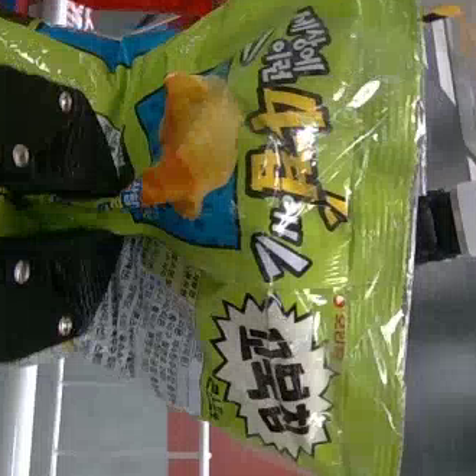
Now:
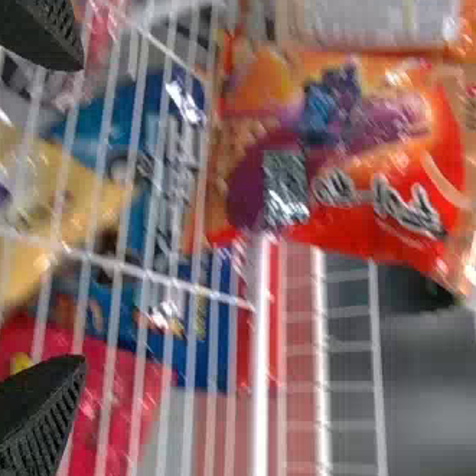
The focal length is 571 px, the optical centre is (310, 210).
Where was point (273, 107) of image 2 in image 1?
out of view
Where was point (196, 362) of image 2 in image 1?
out of view
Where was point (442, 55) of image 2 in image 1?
out of view
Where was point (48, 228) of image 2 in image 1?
out of view
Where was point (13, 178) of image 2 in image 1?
out of view
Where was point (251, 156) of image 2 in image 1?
out of view
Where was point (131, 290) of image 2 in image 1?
out of view
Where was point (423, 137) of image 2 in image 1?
out of view
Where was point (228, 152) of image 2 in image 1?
out of view
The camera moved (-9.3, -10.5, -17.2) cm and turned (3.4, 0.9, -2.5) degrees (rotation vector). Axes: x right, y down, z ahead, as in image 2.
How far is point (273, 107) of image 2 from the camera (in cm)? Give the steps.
Match in image 1: out of view, so can't triangulate
Depth ≈ 40.9 cm
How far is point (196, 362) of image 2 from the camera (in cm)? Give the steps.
Match in image 1: out of view, so can't triangulate
Depth ≈ 42.7 cm
